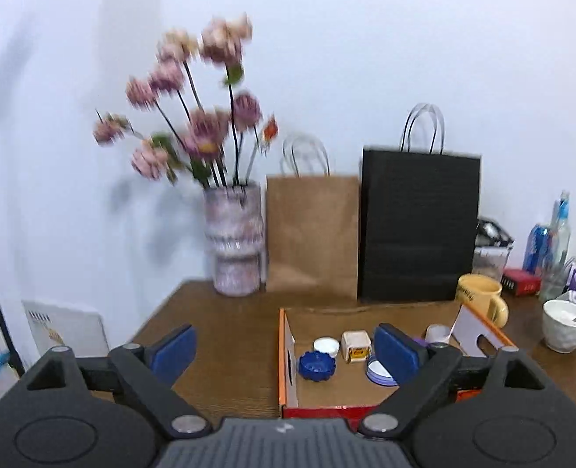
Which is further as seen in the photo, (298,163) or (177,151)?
(298,163)

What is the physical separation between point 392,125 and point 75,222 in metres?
0.917

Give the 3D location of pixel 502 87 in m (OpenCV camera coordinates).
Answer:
(0.546, -0.382, 0.644)

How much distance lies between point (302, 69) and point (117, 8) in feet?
1.898

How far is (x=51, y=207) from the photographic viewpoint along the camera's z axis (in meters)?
0.838

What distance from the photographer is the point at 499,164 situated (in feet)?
2.286

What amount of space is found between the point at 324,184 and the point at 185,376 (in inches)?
18.62

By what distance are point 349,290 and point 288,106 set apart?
440 millimetres

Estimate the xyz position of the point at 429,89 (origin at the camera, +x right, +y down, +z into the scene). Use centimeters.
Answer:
(33.4, -34.6, 67.3)

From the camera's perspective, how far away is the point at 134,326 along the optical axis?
0.912m

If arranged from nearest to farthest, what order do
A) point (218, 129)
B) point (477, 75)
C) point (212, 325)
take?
point (218, 129) < point (212, 325) < point (477, 75)

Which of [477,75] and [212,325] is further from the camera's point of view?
[477,75]

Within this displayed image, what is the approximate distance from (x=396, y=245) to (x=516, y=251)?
0.415 m

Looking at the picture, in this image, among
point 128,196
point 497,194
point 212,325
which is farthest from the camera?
point 128,196

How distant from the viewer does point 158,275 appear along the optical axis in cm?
85.8

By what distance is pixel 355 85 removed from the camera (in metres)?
0.691

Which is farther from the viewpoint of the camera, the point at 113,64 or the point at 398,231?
the point at 113,64

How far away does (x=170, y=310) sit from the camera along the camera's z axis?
0.647m

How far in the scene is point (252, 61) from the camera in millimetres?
696

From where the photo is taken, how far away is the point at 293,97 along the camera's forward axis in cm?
71.1

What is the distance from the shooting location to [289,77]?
699mm

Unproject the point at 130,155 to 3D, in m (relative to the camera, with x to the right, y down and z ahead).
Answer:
(-0.415, -0.212, 0.778)

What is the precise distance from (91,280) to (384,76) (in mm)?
1003
